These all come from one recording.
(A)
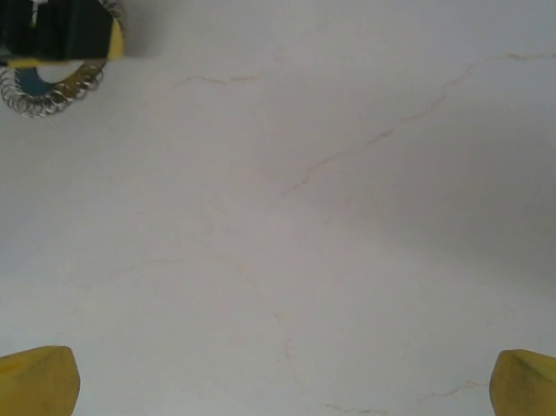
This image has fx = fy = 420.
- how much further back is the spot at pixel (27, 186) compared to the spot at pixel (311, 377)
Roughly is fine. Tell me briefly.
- 151 millimetres farther.
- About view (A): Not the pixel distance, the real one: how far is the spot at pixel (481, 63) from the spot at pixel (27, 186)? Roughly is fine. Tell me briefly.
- Straight line: 411 millimetres.
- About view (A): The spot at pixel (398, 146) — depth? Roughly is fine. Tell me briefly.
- Somewhere near 286 millimetres.
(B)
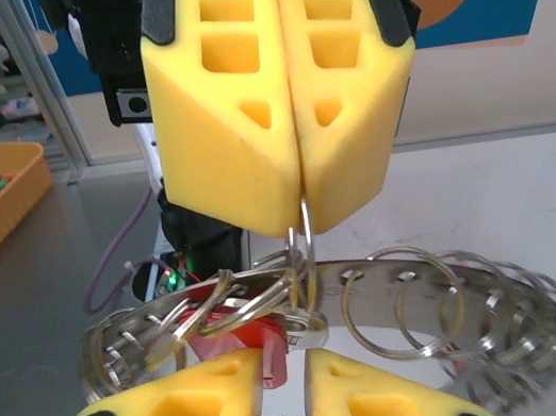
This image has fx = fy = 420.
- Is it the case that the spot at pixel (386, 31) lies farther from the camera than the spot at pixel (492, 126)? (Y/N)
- N
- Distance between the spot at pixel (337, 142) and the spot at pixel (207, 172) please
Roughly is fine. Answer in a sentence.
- I'd say 24 millimetres.
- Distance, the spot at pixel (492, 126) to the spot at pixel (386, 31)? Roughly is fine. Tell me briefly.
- Approximately 828 millimetres.
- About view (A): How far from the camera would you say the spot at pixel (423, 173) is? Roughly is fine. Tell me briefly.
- Roughly 273 millimetres.
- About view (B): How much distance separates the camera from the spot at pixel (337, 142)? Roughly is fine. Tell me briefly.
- Estimated at 64 millimetres.
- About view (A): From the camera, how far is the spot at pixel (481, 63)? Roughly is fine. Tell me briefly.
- Somewhere near 284 millimetres.
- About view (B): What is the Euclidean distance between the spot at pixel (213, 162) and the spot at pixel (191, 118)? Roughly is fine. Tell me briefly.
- Estimated: 8 millimetres.
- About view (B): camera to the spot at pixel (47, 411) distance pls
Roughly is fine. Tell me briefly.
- About 400 millimetres.
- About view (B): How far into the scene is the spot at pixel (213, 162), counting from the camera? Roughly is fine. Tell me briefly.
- Depth: 71 millimetres.
